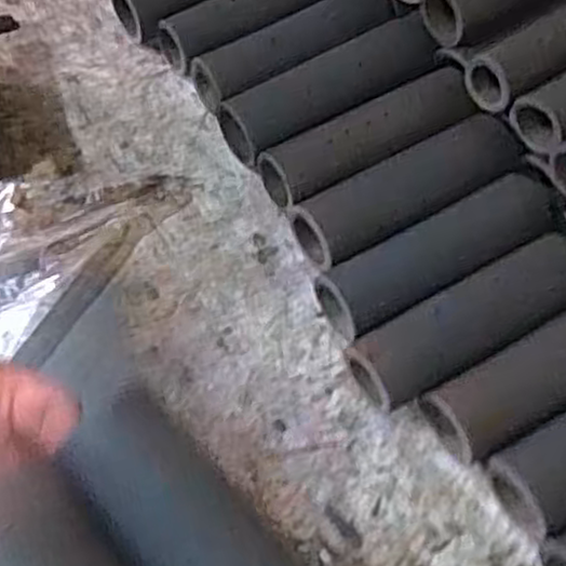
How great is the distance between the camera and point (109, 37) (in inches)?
27.27

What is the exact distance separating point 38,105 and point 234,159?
172 mm

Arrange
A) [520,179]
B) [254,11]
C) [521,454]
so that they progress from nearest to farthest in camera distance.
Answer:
[521,454], [520,179], [254,11]

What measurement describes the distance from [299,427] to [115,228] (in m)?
0.20

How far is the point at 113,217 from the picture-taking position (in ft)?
1.93

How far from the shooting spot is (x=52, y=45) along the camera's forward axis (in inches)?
26.80

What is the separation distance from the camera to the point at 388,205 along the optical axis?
23.25 inches

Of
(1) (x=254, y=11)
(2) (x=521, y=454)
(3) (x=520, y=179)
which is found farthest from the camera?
(1) (x=254, y=11)

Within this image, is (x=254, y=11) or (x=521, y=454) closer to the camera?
(x=521, y=454)

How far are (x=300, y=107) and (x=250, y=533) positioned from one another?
38.4cm

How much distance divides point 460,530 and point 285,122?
1.066 feet

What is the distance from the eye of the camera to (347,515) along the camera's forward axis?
526 millimetres

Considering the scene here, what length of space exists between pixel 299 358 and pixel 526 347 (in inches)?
6.11

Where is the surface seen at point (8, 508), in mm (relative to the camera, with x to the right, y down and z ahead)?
(-108, 88, 311)

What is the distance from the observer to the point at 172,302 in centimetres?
57.7

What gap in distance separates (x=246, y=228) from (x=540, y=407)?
0.809 ft

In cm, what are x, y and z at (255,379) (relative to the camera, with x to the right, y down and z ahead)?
(-2.0, 6.7, 56.2)

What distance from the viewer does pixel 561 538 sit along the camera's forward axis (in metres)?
0.49

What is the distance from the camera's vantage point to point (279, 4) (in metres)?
0.67

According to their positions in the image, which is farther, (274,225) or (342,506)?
(274,225)

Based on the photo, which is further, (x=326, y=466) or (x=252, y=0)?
(x=252, y=0)

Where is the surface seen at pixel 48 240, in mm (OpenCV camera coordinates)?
(-173, -32, 573)

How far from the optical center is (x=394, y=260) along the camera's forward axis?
22.67 inches
